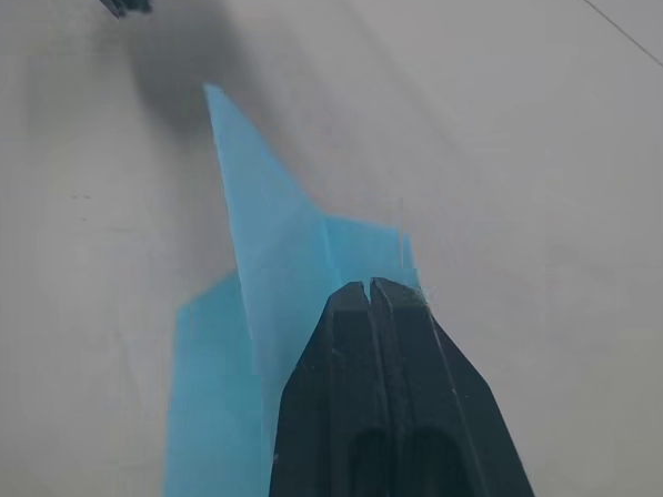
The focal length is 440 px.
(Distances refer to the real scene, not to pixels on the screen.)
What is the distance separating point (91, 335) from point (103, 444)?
31 mm

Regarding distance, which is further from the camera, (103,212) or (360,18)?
(360,18)

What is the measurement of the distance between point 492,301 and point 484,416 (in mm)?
91

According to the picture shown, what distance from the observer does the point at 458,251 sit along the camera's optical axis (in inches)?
6.08

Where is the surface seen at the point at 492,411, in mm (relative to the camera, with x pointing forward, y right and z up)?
(61, 23, -23)

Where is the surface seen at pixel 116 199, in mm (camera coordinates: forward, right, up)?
(153, -76, 18)

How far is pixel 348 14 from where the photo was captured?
0.24 metres

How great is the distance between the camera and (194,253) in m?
0.14

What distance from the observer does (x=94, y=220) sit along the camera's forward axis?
14.8 cm

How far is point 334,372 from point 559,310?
0.11 metres

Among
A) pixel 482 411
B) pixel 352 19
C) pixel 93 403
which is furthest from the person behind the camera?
pixel 352 19

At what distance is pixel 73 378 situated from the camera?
118 millimetres

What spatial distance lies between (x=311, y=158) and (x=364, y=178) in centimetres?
2.3

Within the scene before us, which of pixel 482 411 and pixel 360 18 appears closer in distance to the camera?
pixel 482 411

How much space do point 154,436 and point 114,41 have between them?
0.18 meters

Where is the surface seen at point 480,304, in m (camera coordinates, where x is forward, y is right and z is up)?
(0.144, 0.049, -0.019)

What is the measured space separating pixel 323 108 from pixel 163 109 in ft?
0.22

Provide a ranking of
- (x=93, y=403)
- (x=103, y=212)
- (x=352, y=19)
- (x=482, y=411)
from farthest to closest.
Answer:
(x=352, y=19) → (x=103, y=212) → (x=93, y=403) → (x=482, y=411)

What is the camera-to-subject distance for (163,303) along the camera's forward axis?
13.2 centimetres

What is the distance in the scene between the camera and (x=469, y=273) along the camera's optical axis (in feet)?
0.49

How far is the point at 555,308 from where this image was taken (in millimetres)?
146

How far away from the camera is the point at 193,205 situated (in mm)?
153

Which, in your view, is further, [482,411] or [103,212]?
[103,212]
